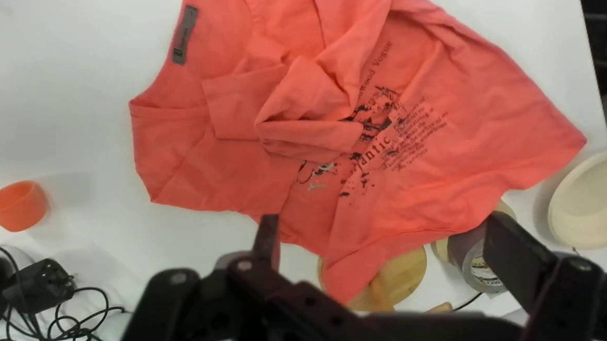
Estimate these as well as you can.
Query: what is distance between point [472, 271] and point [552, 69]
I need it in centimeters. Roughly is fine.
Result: It's about 28 centimeters.
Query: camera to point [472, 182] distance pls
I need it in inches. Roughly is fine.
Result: The depth is 20 inches.
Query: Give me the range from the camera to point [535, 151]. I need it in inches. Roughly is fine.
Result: The camera is 20 inches from point [535, 151].
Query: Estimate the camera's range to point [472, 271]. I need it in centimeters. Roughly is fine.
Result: Looks like 51 centimeters.
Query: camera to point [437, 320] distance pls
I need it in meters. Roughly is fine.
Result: About 0.09 meters from the camera.
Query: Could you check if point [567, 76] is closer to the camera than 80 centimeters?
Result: Yes
